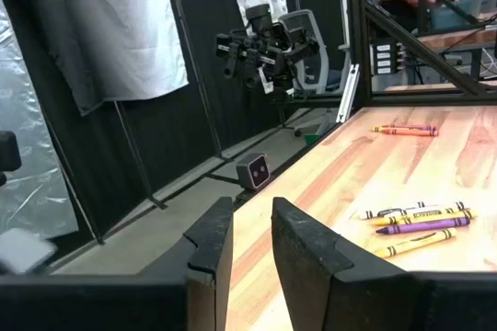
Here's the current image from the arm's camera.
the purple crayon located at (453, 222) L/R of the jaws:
Right
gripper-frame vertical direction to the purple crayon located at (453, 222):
Down
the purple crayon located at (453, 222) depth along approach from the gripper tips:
18.2 cm
